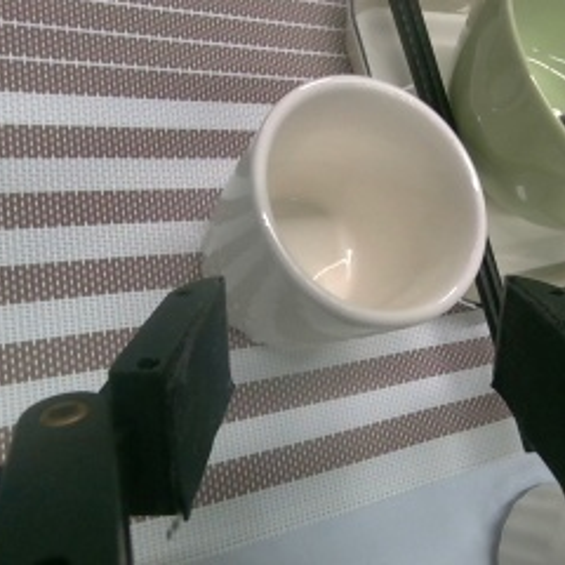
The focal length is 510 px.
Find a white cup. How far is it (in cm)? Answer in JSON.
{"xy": [344, 238], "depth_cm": 18.5}
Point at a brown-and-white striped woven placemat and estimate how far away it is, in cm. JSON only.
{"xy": [90, 104], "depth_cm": 16.9}
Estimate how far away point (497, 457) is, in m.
0.201
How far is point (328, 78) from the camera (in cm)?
12.1
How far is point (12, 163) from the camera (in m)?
0.155
